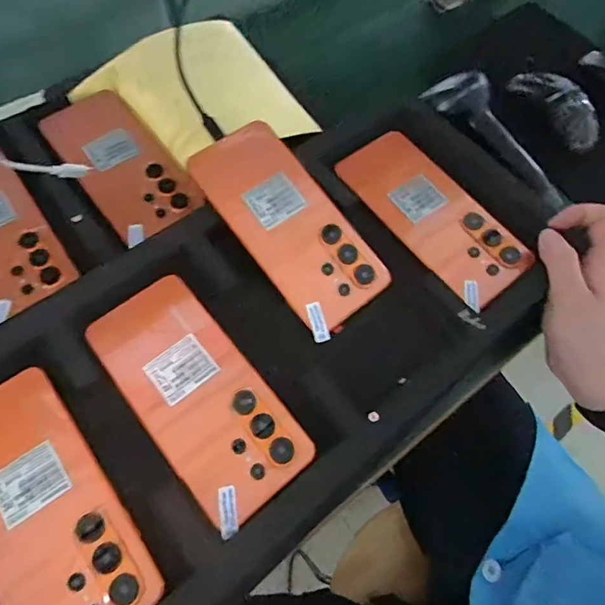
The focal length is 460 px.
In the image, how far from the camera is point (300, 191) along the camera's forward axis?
0.365m

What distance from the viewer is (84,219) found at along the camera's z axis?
0.391 m

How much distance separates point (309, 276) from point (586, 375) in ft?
0.724

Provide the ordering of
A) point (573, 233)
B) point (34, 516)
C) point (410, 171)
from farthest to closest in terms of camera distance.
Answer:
point (410, 171) > point (573, 233) > point (34, 516)

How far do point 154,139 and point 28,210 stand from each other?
12.6cm

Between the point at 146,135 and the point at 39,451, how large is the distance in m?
0.285

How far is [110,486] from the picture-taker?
29.1 cm

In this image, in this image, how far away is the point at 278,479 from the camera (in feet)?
0.978

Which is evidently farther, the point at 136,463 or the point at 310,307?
the point at 310,307

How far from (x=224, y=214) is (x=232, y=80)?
0.173 m

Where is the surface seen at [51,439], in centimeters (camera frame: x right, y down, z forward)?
(-16.0, 8.7, 29.7)

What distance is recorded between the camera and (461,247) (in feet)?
1.235

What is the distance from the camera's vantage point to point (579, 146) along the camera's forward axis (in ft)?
1.532

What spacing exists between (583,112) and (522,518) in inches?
16.10

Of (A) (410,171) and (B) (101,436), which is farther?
(A) (410,171)

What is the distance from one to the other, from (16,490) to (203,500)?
11.2cm

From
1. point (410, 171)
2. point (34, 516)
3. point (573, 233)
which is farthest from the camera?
point (410, 171)

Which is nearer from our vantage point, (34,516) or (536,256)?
(34,516)

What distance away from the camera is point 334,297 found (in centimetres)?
34.9

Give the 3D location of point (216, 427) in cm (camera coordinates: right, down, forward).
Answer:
(-5.7, 8.2, 30.7)

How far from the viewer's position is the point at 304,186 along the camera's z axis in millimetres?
367

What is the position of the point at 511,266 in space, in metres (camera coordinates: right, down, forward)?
(0.164, -0.029, 0.363)

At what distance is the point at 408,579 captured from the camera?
57.3cm
